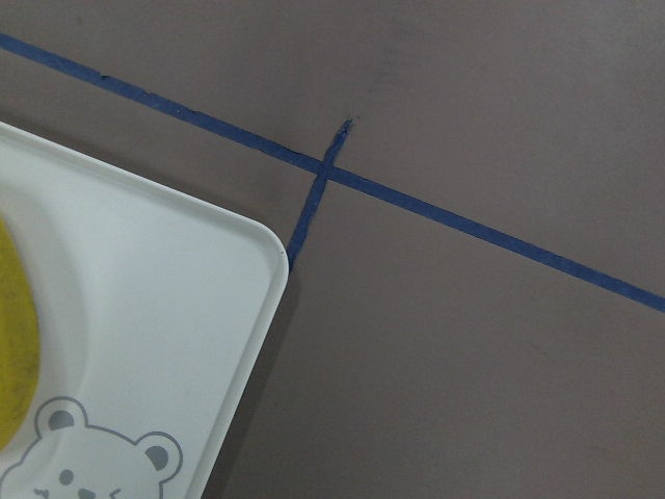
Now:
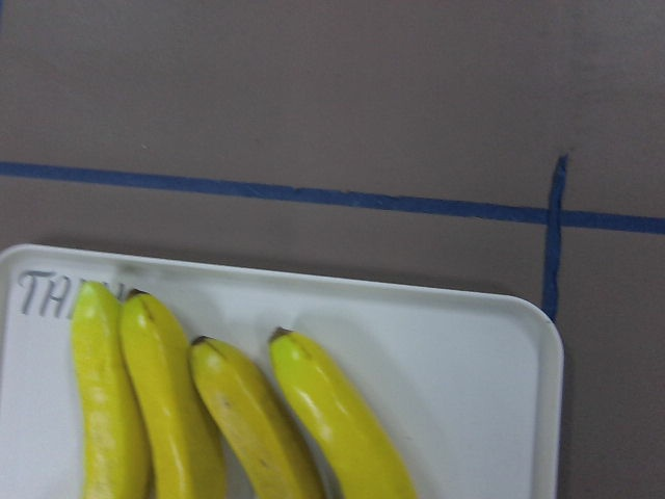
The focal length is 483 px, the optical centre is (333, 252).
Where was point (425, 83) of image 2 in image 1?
[252, 16]
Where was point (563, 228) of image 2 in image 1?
[329, 181]
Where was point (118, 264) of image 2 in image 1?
out of view
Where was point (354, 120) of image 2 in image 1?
[178, 27]
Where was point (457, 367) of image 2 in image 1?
[201, 275]
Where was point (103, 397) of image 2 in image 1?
out of view
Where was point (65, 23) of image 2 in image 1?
out of view
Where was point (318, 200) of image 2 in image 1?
[122, 89]
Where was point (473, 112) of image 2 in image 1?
[285, 56]
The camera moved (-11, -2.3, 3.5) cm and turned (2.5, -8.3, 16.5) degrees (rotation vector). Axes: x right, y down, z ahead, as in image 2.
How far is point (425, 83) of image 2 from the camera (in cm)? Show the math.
Same point in image 1: (252, 16)
Lens distortion: small
Without the rotation = (252, 16) rotated by (-2.5, 8.3, -16.5) degrees = (265, 68)
Shift in x = 265 - 425 = -160 px
Pixels from centre = 265 - 333 = -68 px
Depth = (focal length × move right - pixels from centre × move ahead) / shift = (483 × (-11) - (-68) × 3.5) / (-160) = (-5313 - (-238)) / (-160) = -5075 / (-160) = 31.7 cm
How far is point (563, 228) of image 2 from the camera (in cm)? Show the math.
Same point in image 1: (329, 181)
Lens distortion: small
Without the rotation = (329, 181) rotated by (-2.5, 8.3, -16.5) degrees = (381, 196)
Shift in x = 381 - 563 = -182 px
Pixels from centre = 381 - 333 = 48 px
Depth = (focal length × move right - pixels from centre × move ahead) / shift = (483 × (-11) - 48 × 3.5) / (-182) = (-5313 - 168) / (-182) = -5481 / (-182) = 30.1 cm
